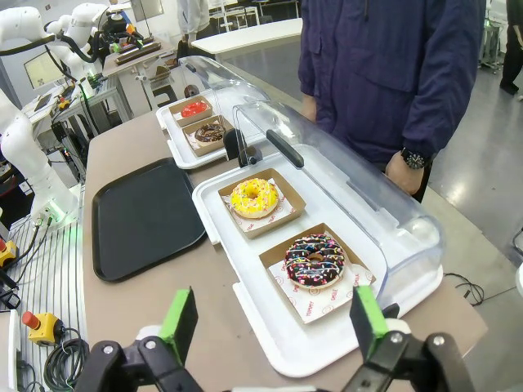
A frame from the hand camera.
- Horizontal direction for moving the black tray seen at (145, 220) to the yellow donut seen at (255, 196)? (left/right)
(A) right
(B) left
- A
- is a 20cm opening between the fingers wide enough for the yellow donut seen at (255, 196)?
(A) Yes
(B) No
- A
